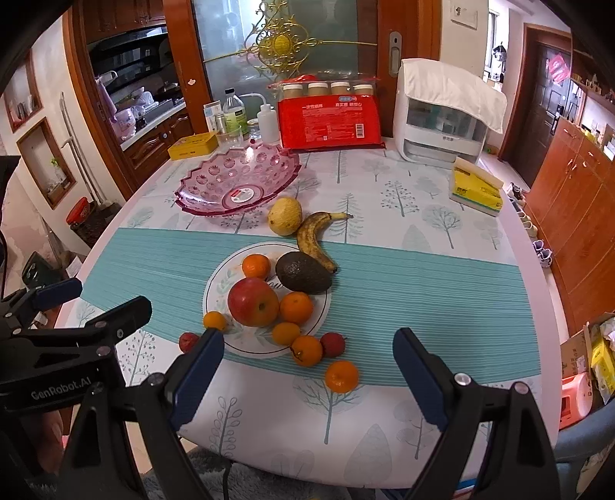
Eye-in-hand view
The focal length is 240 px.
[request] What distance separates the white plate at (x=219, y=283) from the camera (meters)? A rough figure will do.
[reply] In this image, the depth of the white plate at (x=219, y=283) is roughly 0.37 meters.
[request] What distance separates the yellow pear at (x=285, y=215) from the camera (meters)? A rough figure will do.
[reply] In this image, the depth of the yellow pear at (x=285, y=215) is roughly 0.37 meters.
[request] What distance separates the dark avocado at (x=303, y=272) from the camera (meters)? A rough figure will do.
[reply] In this image, the depth of the dark avocado at (x=303, y=272) is roughly 0.33 meters.
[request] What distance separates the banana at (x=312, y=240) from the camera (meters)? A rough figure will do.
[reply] In this image, the depth of the banana at (x=312, y=240) is roughly 0.38 meters.
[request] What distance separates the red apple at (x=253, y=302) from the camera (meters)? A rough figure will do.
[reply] In this image, the depth of the red apple at (x=253, y=302) is roughly 0.29 meters.
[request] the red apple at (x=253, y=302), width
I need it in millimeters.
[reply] For the red apple at (x=253, y=302), the width is 69 millimeters.
